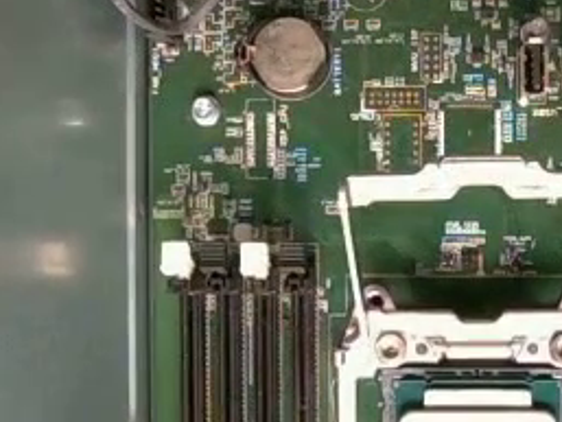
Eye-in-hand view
Depth estimate for the green circuit board at column 455, row 33, please. I need it in inches. A rough figure will do. Write numbers in words.
Answer:
Nine inches
Depth estimate for point column 285, row 355, please. I need it in inches. A rough figure will do. Write numbers in words.
Answer:
Nine inches
Depth estimate for point column 77, row 211, please. I need it in inches. A rough figure will do. Write numbers in words.
Answer:
Eight inches
